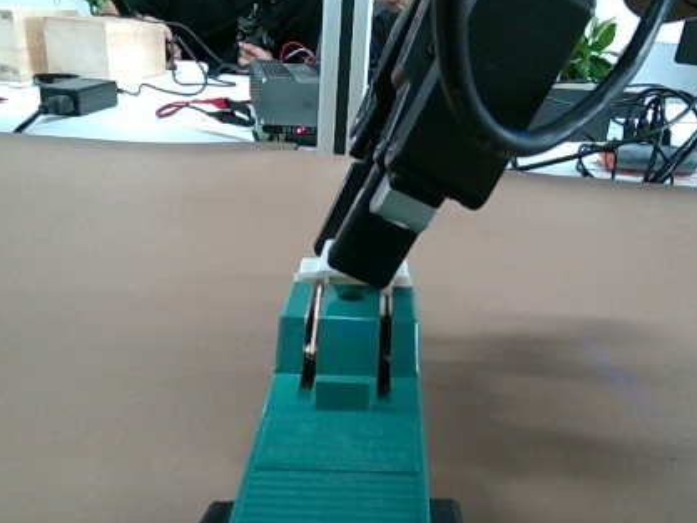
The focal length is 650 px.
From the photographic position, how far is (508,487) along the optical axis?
7.40 inches

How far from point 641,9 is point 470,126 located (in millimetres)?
107

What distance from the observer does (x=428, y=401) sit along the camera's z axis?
22.9cm

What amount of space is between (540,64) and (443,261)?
21.2cm

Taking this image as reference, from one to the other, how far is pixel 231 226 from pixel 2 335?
0.530 feet

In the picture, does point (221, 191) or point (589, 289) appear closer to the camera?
point (589, 289)

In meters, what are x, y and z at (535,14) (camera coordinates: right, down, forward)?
(0.044, -0.058, 0.153)

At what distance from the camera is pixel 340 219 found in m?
0.229

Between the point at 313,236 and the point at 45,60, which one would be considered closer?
the point at 313,236

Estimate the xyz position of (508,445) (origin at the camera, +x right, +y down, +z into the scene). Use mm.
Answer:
(52, 60, 207)

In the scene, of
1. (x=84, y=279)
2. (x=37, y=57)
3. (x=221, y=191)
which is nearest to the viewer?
(x=84, y=279)

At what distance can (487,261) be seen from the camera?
0.368 meters

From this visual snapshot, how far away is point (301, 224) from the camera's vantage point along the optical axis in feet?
1.337

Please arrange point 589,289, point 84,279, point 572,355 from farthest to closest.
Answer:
point 589,289 → point 84,279 → point 572,355

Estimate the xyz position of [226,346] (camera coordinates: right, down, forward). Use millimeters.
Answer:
(-48, 34, 257)

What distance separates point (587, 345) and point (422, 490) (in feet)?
0.542

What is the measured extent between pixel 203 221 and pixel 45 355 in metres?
0.171

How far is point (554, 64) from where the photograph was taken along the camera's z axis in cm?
15.6

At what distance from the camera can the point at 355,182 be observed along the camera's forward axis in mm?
223

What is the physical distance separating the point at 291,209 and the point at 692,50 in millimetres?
631

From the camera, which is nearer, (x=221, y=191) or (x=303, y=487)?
(x=303, y=487)

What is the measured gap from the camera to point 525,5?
0.501 feet

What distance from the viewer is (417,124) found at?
16.8 cm
